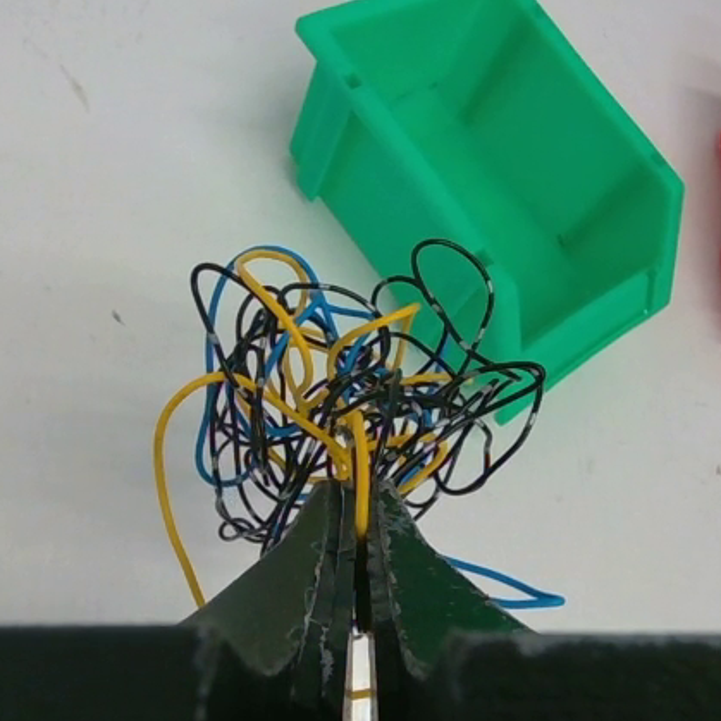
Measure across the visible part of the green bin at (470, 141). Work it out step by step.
Physical span ≈ 12.9 cm
Edge pixels: (367, 255), (590, 74)
Apparent span = √((590 - 367)² + (255 - 74)²) = 287 px
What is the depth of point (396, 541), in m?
0.107
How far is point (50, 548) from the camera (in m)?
0.278
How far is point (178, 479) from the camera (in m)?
0.301
